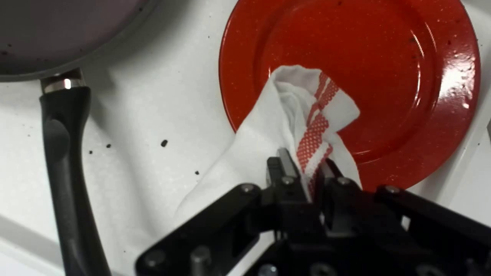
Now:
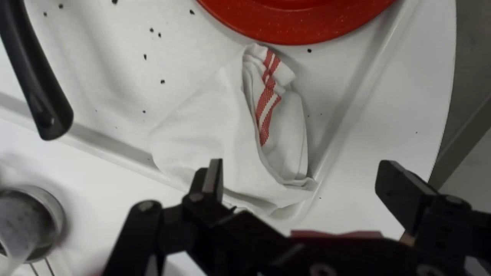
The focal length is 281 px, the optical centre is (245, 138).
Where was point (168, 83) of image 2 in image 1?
hidden
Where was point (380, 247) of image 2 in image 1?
on the gripper
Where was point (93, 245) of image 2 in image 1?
out of view
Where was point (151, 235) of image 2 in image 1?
on the gripper
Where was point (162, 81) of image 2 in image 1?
hidden
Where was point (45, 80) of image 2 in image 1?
[89, 244]
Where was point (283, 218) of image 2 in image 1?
out of view
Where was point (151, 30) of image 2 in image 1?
[195, 172]
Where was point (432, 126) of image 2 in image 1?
out of view
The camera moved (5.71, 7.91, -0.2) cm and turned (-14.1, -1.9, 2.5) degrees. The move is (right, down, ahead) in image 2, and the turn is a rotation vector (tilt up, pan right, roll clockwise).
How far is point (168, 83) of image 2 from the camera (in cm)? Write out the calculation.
In image 1: hidden, so can't triangulate
Estimated depth ≈ 31.0 cm
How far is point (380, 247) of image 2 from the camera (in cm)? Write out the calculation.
In image 1: it moves with the camera, so can't triangulate
Estimated depth ≈ 9.2 cm
